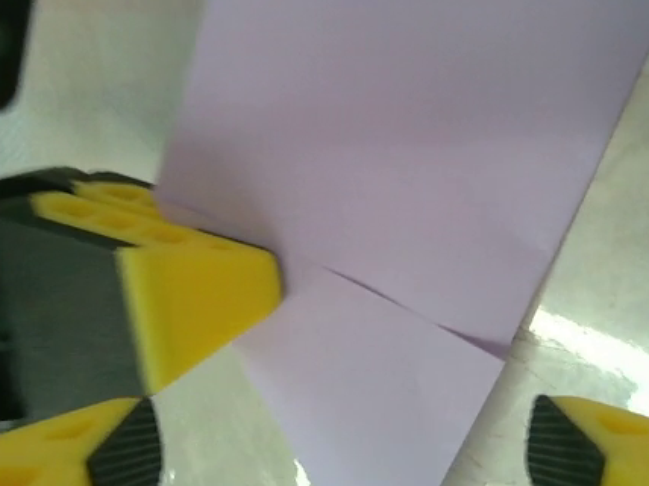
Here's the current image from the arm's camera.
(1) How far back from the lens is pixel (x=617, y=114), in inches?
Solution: Estimated at 5 in.
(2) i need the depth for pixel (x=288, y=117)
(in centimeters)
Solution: It's about 15 cm away.
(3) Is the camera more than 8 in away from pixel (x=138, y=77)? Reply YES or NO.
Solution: YES
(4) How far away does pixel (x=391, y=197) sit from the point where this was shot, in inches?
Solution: Depth: 6 in.
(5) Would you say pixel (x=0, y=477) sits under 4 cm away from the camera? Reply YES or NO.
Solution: NO
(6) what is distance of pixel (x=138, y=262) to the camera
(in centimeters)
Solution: It's about 13 cm away.
